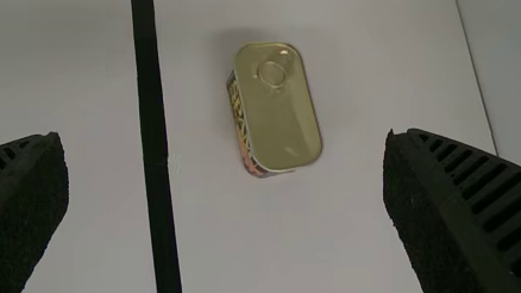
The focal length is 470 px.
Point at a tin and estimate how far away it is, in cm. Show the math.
Position in the image: (278, 110)
Endpoints: (258, 42), (287, 171)
Apparent size = sqrt((287 - 258)**2 + (171 - 42)**2) = 132 px
True size ~ 10.2 cm
Depth = focal length * true size / apparent size = 470 * 10.2 / 132 = 36.3 cm
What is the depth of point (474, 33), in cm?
45.6
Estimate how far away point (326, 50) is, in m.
0.427
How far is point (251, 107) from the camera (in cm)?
34.9
